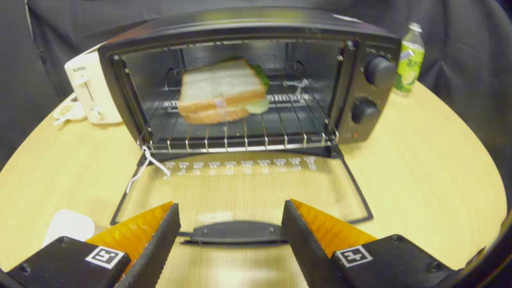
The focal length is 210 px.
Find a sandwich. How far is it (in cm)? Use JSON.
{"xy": [230, 95], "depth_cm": 22.4}
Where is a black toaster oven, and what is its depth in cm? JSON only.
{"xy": [325, 54], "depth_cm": 22.6}
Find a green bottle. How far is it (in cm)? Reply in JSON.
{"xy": [408, 79], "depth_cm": 32.4}
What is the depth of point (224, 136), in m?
0.250
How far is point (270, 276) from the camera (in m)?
0.140
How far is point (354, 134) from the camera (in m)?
0.238
